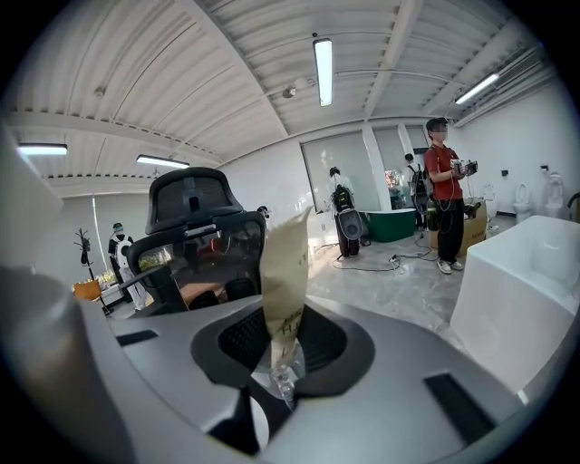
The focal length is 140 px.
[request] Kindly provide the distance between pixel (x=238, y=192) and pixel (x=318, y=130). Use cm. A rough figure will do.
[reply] 254 cm
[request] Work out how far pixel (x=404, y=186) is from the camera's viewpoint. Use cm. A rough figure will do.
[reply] 265 cm
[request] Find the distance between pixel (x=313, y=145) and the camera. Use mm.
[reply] 2991 mm
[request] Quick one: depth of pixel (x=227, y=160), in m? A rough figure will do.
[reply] 3.31 m
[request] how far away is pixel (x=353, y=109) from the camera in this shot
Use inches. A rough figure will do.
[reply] 89 in
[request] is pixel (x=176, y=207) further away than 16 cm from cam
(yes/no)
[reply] yes
